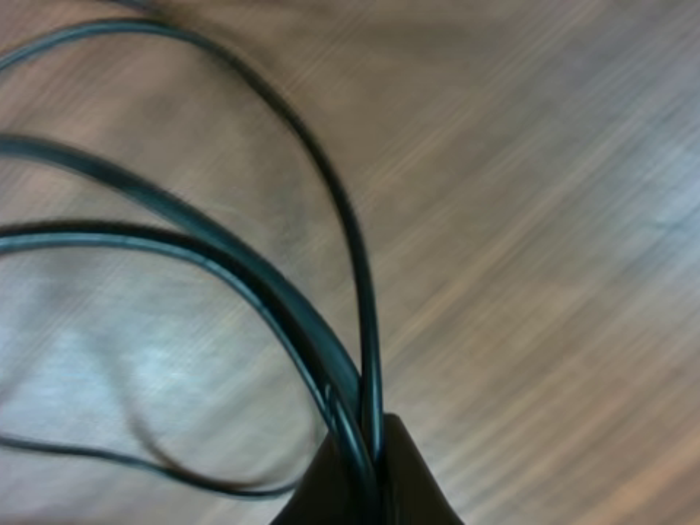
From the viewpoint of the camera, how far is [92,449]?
0.19m

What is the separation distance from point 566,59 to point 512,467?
0.489 feet

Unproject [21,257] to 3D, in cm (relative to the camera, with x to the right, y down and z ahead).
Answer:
(-11.7, -0.2, 17.3)

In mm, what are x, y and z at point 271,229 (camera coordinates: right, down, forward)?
(-27, -11, 166)

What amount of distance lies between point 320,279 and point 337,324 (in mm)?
18

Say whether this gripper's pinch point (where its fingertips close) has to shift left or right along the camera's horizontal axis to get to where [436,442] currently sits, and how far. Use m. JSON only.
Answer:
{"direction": "right", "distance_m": 0.029}

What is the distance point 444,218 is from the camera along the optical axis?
163 millimetres

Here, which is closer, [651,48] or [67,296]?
[651,48]

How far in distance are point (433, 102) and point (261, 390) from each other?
12.0cm

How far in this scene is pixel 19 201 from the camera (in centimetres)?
16.9

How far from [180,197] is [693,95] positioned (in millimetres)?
177

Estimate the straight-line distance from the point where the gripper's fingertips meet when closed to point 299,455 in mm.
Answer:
99

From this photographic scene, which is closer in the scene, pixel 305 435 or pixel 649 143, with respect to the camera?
pixel 649 143

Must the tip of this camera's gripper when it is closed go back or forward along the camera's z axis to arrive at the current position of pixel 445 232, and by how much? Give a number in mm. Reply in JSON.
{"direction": "forward", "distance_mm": 69}

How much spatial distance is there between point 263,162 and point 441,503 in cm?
12.8

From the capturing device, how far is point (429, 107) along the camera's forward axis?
156 millimetres

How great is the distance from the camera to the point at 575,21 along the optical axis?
0.488 ft

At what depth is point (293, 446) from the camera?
0.18 m

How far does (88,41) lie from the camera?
15.8 cm

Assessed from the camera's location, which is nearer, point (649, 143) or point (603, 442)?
point (649, 143)

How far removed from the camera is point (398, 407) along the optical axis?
0.580 feet

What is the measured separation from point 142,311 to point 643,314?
182 millimetres

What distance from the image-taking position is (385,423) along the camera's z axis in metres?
0.09

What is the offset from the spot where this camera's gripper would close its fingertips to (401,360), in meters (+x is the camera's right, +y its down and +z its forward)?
(0.015, 0.002, 0.079)

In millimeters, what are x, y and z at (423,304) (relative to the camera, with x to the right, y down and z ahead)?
(27, 15, 169)
